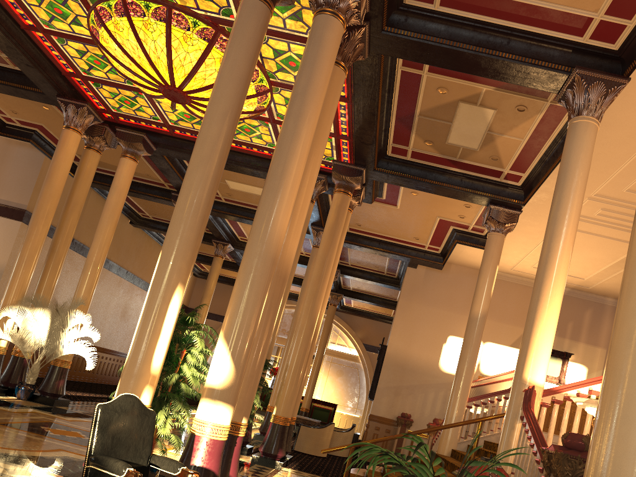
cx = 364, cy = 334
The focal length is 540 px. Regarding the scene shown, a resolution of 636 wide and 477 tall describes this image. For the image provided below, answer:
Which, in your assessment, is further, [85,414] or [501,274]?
[501,274]

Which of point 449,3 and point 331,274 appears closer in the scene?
point 449,3

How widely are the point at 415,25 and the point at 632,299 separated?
594 centimetres

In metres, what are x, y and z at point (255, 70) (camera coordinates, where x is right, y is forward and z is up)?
(-1.69, 8.39, 4.11)

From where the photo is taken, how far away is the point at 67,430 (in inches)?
329

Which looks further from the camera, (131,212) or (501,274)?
(131,212)

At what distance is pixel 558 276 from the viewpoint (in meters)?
6.20

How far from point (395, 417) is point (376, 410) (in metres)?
0.59

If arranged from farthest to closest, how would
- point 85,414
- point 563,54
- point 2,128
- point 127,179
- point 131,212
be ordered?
point 131,212
point 2,128
point 127,179
point 85,414
point 563,54

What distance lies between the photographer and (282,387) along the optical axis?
394 inches

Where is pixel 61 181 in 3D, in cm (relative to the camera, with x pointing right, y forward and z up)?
(-594, 1063, 301)

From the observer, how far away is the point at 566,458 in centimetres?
411

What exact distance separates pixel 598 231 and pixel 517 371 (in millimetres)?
7025

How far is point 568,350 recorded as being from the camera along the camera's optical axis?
52.0 feet

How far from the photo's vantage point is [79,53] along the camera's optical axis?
31.0 ft

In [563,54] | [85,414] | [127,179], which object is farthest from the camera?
[127,179]

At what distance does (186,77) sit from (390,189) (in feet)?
16.3

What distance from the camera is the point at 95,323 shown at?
19147mm

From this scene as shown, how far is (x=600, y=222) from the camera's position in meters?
11.2

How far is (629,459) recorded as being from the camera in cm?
179

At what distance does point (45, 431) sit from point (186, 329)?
11.5 ft

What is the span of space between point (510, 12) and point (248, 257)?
4177 mm

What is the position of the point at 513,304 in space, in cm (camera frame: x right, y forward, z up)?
(454, 1602, 89)
